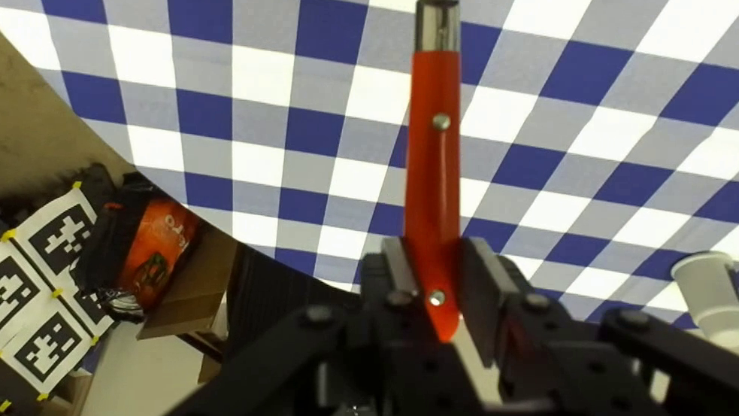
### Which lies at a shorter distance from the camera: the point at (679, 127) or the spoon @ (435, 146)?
the spoon @ (435, 146)

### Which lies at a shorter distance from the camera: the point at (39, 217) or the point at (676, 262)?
the point at (676, 262)

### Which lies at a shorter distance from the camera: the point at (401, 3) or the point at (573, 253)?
the point at (401, 3)

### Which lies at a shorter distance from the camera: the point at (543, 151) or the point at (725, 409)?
the point at (725, 409)

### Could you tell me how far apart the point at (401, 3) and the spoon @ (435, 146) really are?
19.6 cm

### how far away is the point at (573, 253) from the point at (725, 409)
41.2 cm

